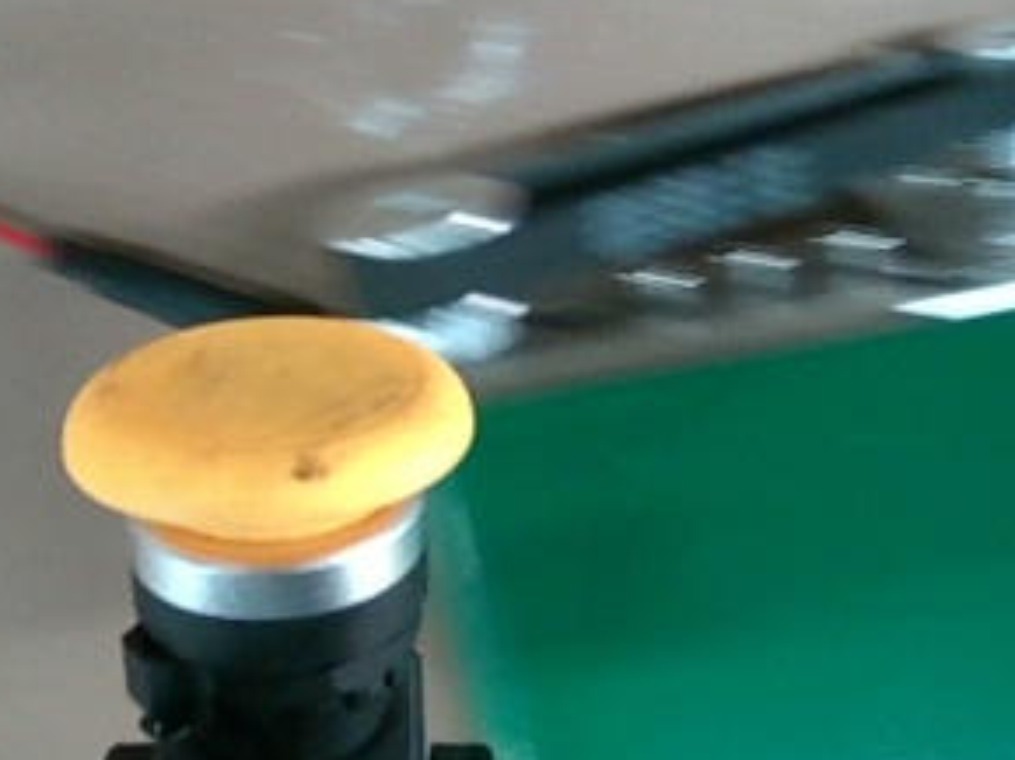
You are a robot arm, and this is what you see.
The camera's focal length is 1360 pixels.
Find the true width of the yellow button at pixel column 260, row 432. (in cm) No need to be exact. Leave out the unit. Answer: 4
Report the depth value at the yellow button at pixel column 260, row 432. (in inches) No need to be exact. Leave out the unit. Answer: 5
